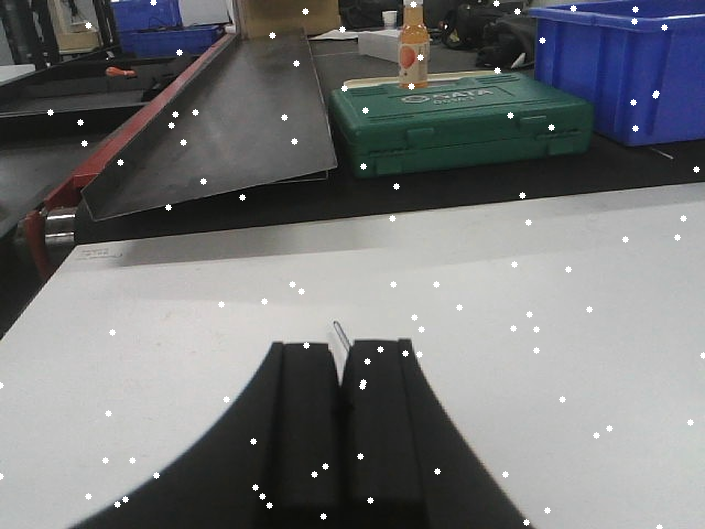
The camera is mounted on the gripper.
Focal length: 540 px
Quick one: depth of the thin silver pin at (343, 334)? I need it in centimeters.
48.6
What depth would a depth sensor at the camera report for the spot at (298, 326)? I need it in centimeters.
51.0
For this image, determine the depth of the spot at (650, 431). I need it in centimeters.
36.9
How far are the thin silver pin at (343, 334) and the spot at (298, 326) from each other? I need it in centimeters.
4.8
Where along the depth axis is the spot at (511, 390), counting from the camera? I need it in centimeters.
41.4
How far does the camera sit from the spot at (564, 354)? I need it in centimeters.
45.0
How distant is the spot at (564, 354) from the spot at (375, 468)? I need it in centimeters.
41.7
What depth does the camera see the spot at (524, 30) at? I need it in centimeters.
141.1
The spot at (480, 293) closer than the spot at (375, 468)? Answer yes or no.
no
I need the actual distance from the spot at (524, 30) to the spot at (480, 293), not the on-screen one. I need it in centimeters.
110.5
